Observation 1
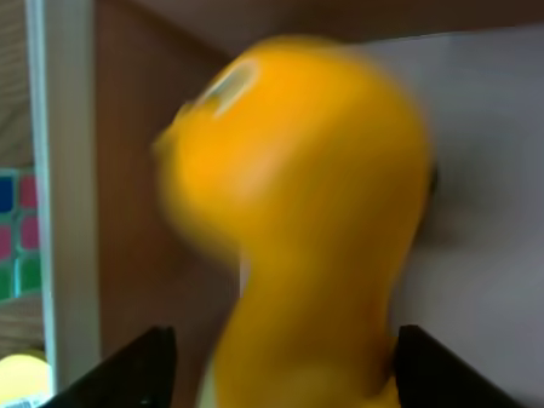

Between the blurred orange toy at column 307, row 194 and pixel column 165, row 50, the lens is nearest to the blurred orange toy at column 307, row 194.
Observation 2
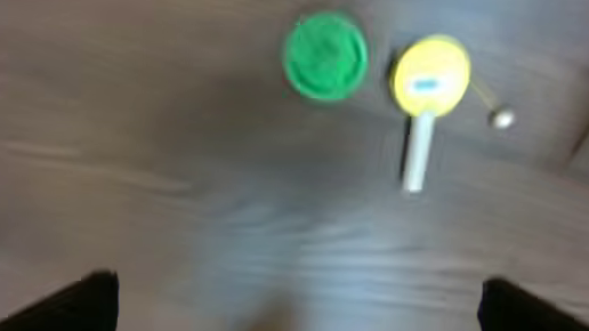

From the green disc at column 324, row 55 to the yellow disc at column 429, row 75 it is seven centimetres.
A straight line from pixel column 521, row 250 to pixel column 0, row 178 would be forty-five centimetres long.
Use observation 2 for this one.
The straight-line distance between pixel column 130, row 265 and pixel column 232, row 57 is twenty-one centimetres.
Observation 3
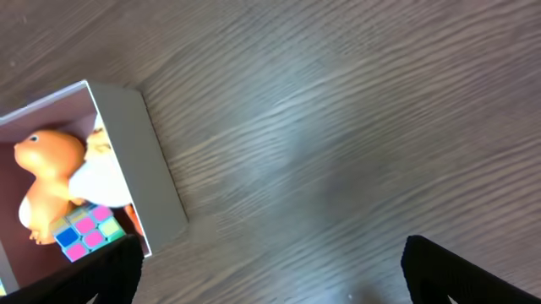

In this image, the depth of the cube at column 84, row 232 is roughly thirty-two centimetres.
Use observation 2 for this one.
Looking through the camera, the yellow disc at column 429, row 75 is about twenty-four centimetres away.
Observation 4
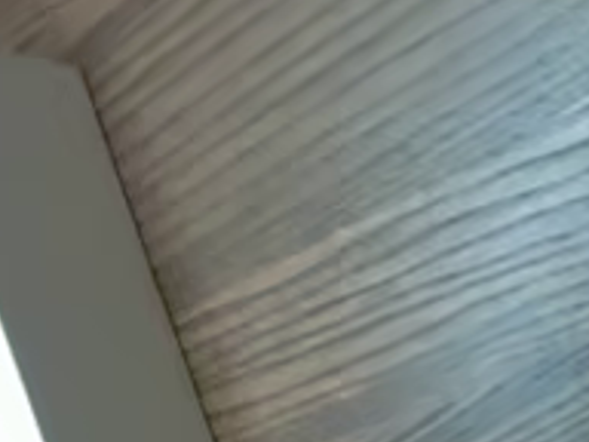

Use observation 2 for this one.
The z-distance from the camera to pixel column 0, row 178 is thirty-four centimetres.
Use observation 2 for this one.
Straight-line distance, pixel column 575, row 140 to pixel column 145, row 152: thirty-two centimetres.
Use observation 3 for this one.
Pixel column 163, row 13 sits thirty-five centimetres from the camera.
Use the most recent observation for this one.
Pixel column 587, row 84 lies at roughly thirty-three centimetres from the camera.
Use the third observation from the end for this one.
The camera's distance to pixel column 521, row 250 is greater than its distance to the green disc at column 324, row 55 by four centimetres.
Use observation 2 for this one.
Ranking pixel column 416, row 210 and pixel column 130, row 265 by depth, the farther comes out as pixel column 130, row 265.
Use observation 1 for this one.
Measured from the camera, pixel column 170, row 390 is nine centimetres away.
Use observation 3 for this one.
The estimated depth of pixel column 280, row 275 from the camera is thirty-five centimetres.
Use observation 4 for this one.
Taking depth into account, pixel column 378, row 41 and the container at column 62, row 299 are thirteen centimetres apart.
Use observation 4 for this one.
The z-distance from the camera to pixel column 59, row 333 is thirty-three centimetres.
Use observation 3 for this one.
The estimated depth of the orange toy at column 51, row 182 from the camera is thirty-three centimetres.
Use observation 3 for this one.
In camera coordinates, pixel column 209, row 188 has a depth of thirty-six centimetres.
